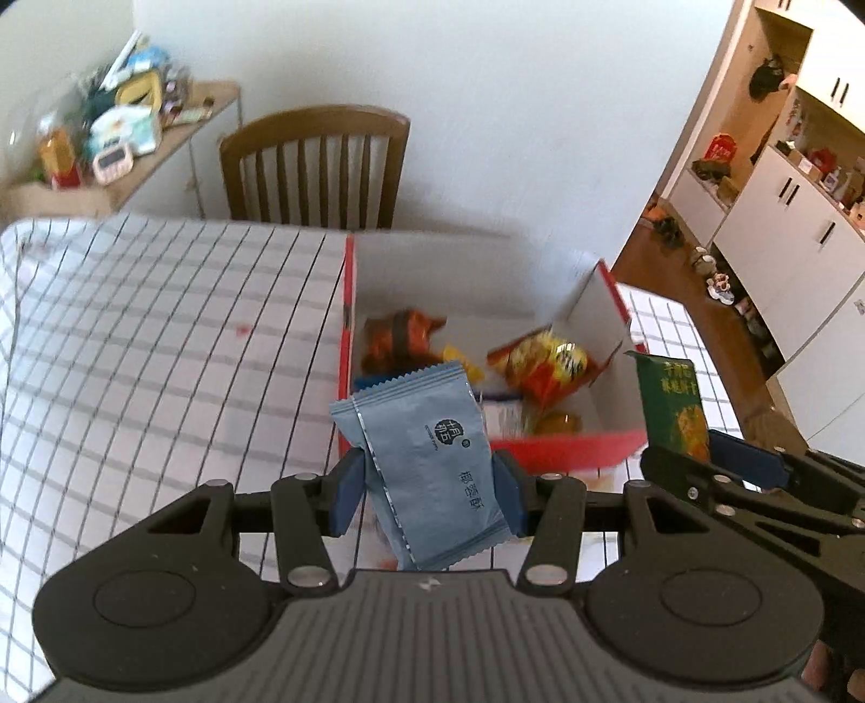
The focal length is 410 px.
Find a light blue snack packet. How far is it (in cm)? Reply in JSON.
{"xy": [427, 455], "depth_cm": 14.9}
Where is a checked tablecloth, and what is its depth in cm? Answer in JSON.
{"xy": [162, 336], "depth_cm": 39.1}
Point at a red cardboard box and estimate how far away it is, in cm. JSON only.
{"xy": [563, 452], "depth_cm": 29.9}
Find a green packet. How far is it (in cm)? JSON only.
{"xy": [671, 403], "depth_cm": 16.5}
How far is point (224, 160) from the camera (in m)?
0.691
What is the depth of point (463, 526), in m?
0.143
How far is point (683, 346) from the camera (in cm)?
51.8
